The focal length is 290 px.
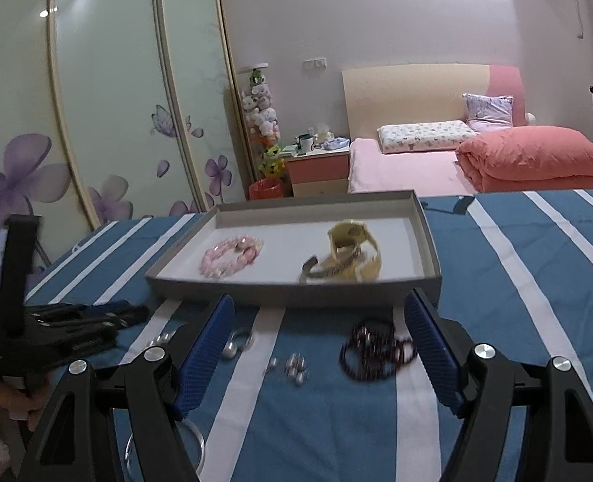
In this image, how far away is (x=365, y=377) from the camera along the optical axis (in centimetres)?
19.7

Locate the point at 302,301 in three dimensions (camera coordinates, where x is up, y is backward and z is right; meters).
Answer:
(-0.057, -0.270, 0.005)

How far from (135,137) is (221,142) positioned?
33.04 inches

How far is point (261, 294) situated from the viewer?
10.92 inches

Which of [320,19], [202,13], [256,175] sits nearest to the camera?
[202,13]

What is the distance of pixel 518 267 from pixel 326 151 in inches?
72.19

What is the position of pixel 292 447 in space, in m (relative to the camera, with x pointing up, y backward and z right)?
(-0.139, -0.158, -0.006)

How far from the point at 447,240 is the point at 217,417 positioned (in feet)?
1.040

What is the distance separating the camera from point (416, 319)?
0.318 feet

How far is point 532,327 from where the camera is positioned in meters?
0.181

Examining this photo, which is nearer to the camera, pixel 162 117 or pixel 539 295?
pixel 539 295

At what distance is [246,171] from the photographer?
237.3 cm

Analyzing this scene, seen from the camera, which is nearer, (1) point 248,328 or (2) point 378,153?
(1) point 248,328

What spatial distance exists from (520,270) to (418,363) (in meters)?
0.165

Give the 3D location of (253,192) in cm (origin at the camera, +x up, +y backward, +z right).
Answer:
(35.4, -211.2, -31.8)

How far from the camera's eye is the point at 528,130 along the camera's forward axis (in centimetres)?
93.4

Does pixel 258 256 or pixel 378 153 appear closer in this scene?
pixel 258 256

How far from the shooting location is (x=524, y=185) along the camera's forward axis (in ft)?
2.932

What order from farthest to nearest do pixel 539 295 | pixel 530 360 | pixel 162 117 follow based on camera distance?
pixel 162 117 > pixel 539 295 > pixel 530 360

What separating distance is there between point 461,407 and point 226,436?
0.177 metres

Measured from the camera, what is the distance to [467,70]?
1621mm

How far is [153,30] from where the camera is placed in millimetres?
1164

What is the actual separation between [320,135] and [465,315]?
204.8 centimetres
